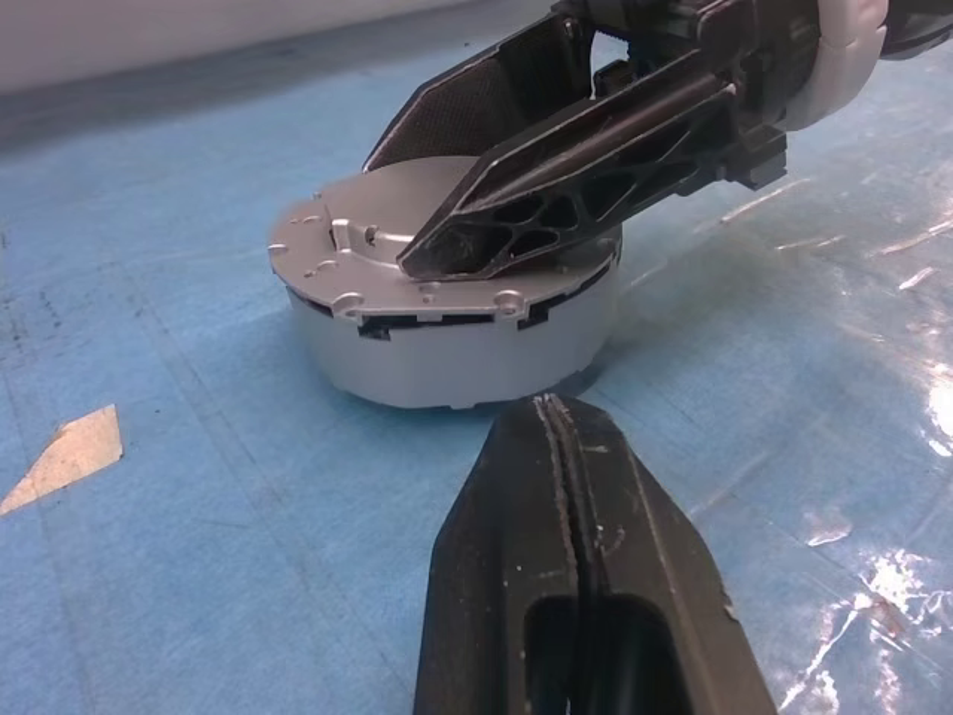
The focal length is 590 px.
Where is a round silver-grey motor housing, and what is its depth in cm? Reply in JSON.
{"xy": [398, 341], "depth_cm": 13.1}
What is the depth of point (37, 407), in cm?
17.0
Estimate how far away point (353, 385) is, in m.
0.145
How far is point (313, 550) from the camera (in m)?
0.128
